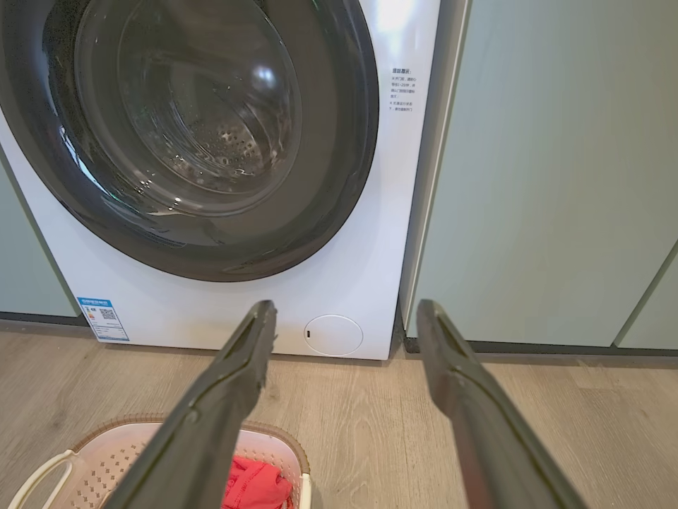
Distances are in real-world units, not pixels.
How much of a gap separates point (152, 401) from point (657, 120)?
928 mm

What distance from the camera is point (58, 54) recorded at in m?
0.423

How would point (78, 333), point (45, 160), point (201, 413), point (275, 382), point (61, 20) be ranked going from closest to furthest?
1. point (201, 413)
2. point (61, 20)
3. point (45, 160)
4. point (275, 382)
5. point (78, 333)

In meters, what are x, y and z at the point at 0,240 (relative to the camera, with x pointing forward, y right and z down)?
(0.603, -0.603, -0.026)

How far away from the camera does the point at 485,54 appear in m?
0.424

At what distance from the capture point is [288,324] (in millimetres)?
658

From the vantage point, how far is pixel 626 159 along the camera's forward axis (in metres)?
0.493

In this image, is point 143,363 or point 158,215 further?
point 143,363

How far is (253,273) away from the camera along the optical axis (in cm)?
54.2

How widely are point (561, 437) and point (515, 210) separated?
0.416 metres

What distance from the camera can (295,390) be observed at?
0.670 metres

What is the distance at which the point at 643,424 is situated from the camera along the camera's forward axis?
62.4 centimetres

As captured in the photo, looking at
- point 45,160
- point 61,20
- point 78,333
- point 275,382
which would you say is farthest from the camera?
point 78,333

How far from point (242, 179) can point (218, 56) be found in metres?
0.161

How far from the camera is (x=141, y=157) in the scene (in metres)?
0.519

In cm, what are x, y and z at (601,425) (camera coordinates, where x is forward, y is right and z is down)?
(62.2, 47.9, 31.4)

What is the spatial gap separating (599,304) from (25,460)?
101.5 cm

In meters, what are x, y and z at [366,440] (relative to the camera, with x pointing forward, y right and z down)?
(0.594, 0.045, 0.315)

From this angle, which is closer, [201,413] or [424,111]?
[201,413]

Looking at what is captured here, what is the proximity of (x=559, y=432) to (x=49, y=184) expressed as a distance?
3.013ft

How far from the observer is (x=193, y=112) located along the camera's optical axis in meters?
0.482

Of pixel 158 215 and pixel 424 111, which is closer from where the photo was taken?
pixel 424 111

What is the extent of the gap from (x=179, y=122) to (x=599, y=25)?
1.829 feet
